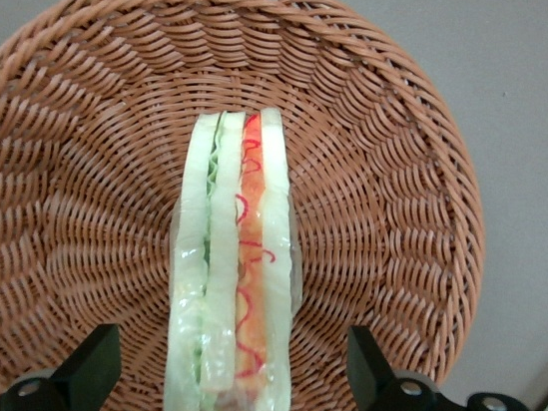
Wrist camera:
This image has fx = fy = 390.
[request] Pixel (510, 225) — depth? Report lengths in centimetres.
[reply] 26.0 cm
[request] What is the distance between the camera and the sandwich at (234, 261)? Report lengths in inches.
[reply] 6.0 in
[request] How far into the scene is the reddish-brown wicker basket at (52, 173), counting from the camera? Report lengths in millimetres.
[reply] 234 mm
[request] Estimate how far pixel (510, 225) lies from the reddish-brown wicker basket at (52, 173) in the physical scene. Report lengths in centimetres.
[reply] 29.7 cm
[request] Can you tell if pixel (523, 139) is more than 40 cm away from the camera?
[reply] no
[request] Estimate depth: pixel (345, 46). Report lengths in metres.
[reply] 0.183 m
